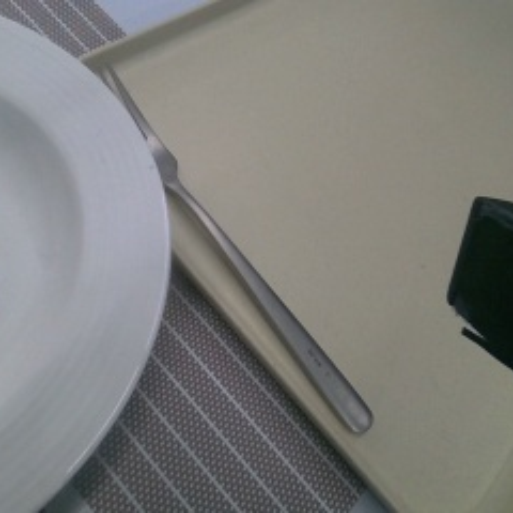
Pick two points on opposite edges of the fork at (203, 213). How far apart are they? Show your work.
True size ~ 19.7 cm
Endpoints: (100, 76), (365, 428)
Size in pixels = sqrt((365 - 100)**2 + (428 - 76)**2) = 441 px
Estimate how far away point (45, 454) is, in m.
0.132
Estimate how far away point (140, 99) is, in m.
0.230
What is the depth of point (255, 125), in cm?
23.7
